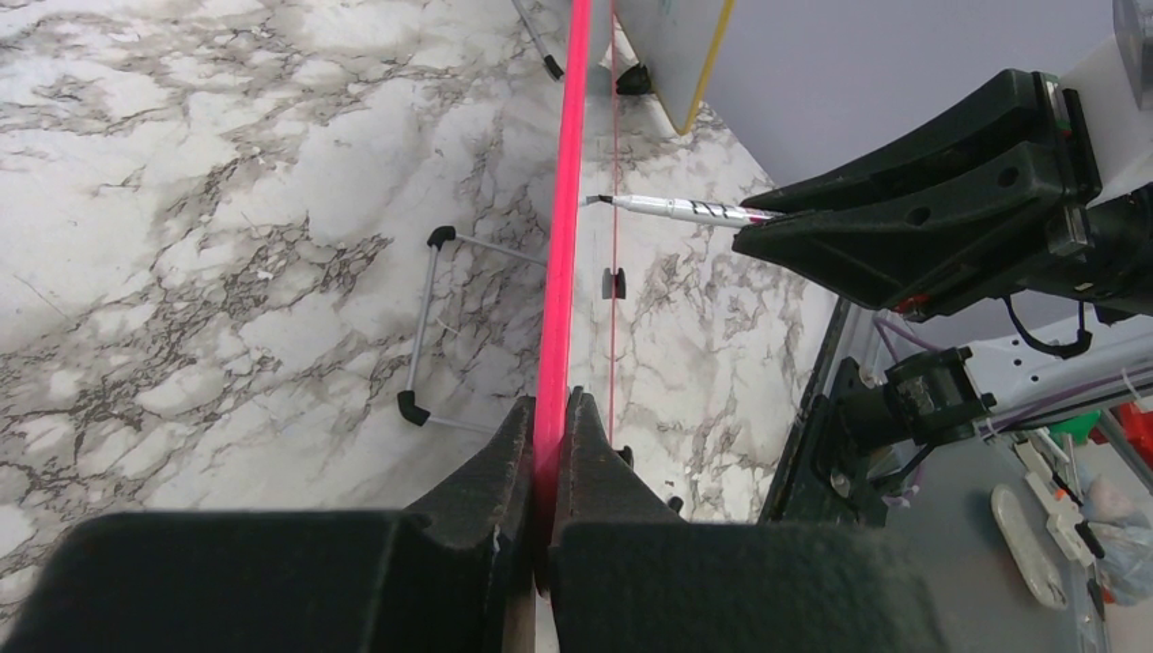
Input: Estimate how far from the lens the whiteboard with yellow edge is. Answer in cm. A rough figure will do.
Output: 58 centimetres or so.
